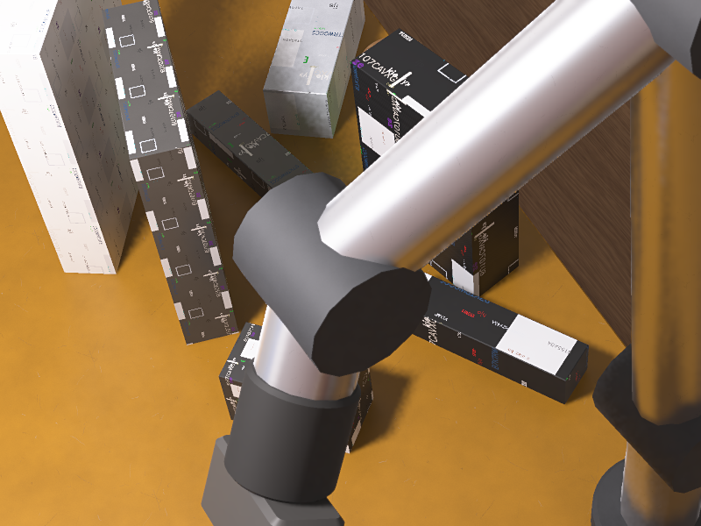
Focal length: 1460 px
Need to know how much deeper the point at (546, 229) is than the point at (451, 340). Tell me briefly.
The point at (546, 229) sits 1.08 m further back.
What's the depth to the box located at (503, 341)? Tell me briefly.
The box located at (503, 341) sits about 1.34 m away.
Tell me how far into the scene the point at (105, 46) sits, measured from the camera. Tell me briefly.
I'd say 1.42 m.
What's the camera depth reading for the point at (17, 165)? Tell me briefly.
Maybe 1.59 m.
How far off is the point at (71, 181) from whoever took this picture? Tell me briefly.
It's about 1.37 m away.
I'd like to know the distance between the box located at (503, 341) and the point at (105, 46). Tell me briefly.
That's roughly 0.48 m.
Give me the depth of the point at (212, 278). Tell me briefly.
1.35 m, roughly.
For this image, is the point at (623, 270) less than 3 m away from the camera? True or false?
True.
